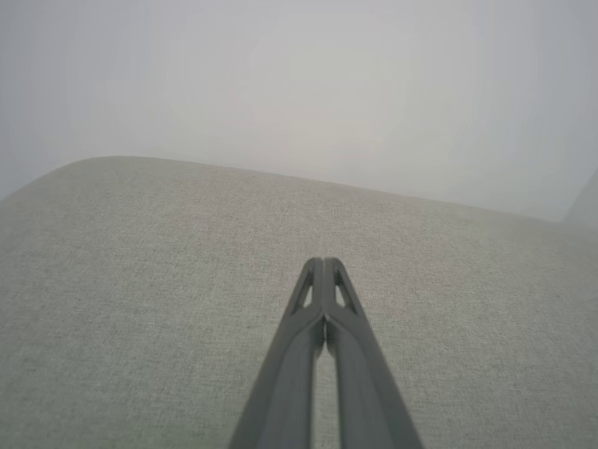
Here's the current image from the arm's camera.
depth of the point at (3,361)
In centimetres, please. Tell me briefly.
In this image, the depth of the point at (3,361) is roughly 20.3cm.
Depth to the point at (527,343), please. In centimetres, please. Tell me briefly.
The z-distance from the camera to the point at (527,343) is 24.0cm.
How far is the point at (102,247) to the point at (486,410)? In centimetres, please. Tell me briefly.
The 3D distance between the point at (102,247) and the point at (486,410) comes to 34.0cm.
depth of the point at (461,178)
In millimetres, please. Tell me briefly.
From the lens, the point at (461,178) is about 672mm away.
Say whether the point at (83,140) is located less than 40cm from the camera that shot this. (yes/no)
no
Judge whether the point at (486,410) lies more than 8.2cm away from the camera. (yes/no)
yes
